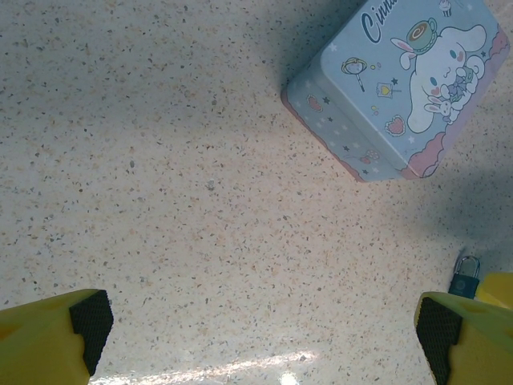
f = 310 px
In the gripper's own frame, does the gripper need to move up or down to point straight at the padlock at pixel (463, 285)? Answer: Down
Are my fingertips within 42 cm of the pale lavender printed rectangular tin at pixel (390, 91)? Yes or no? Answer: Yes
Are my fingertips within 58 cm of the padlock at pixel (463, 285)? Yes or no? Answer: Yes
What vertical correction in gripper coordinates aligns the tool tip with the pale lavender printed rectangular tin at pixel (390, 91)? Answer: 3.4 cm up
